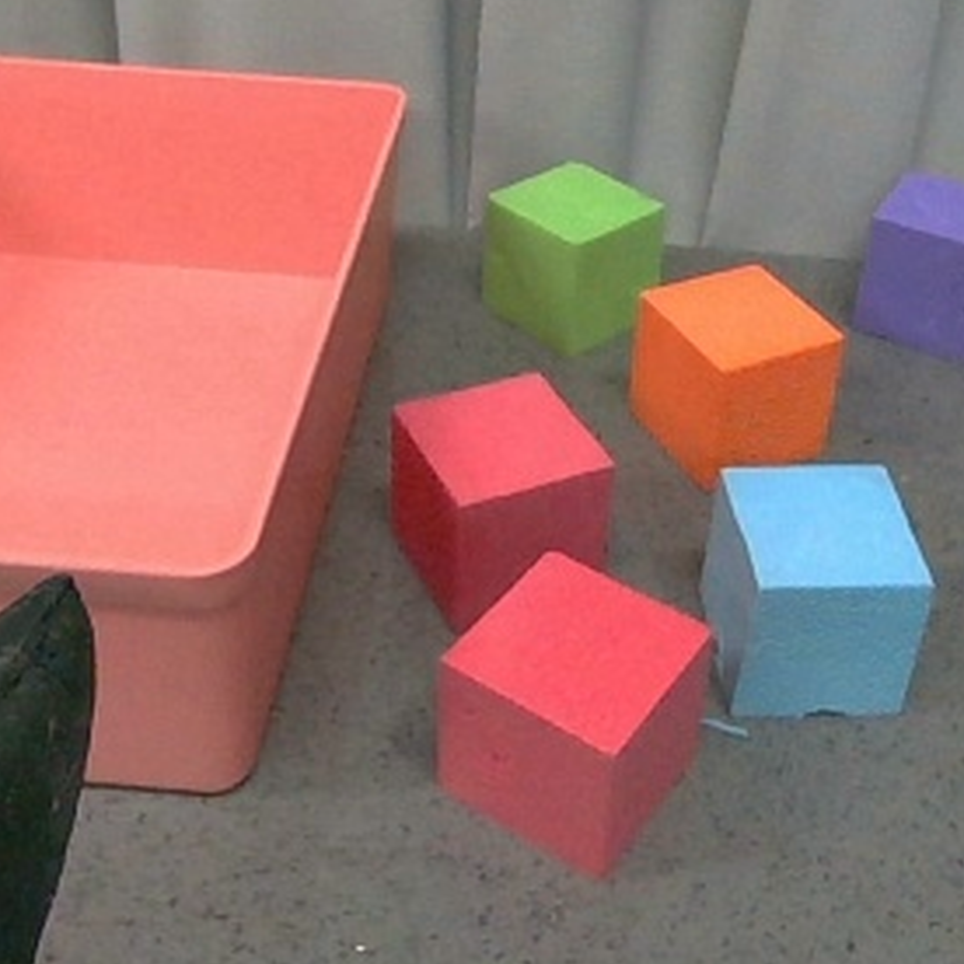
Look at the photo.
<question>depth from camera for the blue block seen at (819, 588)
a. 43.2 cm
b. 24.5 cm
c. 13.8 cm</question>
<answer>a. 43.2 cm</answer>
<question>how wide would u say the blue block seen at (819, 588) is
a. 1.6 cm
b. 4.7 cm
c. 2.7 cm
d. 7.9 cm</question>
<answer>d. 7.9 cm</answer>
